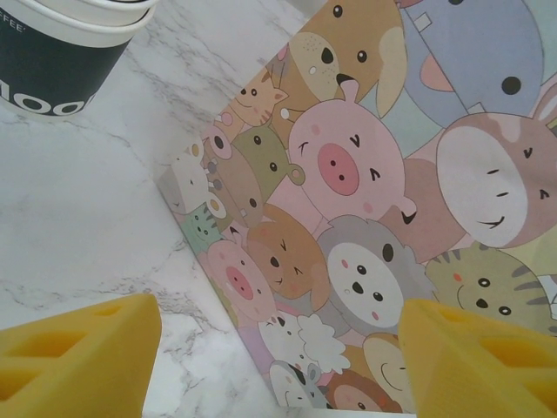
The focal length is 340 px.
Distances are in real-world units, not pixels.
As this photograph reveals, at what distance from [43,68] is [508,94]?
0.224m

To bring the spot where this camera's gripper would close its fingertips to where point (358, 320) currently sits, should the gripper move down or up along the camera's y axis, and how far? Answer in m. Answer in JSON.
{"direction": "down", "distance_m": 0.032}

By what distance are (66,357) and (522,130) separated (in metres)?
0.143

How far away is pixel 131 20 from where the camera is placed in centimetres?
17.8

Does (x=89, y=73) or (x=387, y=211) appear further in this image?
(x=89, y=73)

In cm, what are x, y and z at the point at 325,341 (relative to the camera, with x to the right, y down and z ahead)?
(3.0, 8.4, 21.1)

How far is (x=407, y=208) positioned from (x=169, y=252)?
0.185 m

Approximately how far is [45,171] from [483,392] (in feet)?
0.862

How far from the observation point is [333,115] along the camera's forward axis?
0.513 ft

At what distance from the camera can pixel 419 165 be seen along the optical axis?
0.139 metres

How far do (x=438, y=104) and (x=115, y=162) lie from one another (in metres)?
0.229

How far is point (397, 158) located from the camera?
0.144 metres

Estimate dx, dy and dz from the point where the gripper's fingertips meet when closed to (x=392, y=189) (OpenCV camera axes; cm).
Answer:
(5.0, -3.8, 5.4)

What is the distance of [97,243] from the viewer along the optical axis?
9.18 inches

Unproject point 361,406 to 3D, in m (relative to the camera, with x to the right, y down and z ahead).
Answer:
(0.053, 0.125, 0.213)

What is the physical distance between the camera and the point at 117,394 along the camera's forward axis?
7.3 centimetres

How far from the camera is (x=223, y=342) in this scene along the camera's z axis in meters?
0.265

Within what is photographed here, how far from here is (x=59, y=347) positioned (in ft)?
0.237

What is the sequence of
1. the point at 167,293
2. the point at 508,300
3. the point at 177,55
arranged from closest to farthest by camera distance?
the point at 508,300 → the point at 167,293 → the point at 177,55

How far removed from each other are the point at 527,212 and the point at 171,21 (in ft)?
1.208

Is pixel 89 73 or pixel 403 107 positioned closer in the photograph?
pixel 403 107

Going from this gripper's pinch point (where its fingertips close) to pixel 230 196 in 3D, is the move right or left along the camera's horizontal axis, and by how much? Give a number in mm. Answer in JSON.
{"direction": "left", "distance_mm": 32}

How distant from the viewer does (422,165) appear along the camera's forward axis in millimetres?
138

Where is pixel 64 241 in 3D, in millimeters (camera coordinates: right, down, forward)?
(-139, 22, 221)

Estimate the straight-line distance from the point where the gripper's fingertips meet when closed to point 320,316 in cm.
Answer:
11.9

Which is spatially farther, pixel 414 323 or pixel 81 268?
pixel 81 268

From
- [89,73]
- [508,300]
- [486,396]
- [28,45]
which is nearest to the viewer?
[486,396]
